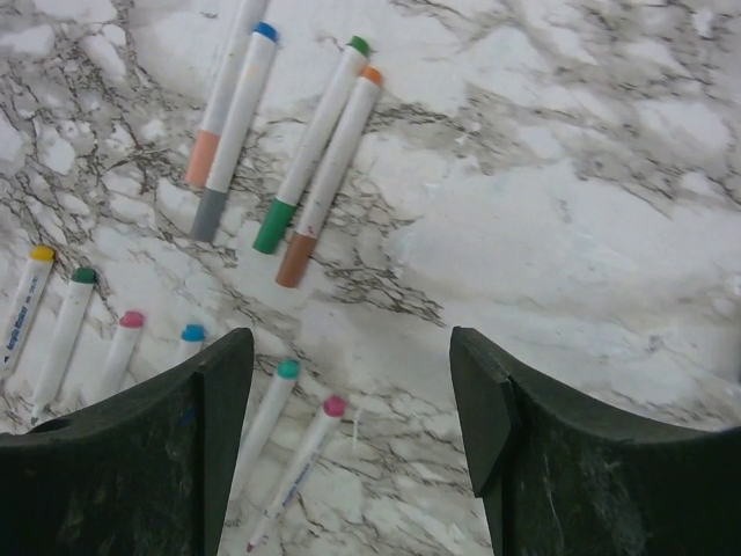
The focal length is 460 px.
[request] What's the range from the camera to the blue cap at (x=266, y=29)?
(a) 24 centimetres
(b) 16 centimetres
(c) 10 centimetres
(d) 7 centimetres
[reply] a
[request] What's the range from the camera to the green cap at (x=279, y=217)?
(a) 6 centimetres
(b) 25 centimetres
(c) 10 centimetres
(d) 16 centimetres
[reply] b
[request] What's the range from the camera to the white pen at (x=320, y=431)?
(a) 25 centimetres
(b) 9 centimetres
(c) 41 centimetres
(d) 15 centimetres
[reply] a
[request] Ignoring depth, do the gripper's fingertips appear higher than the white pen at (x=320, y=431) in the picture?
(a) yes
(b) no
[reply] a
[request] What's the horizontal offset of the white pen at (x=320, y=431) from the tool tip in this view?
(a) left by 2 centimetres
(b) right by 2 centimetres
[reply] a
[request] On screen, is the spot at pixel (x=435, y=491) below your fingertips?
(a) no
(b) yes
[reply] b
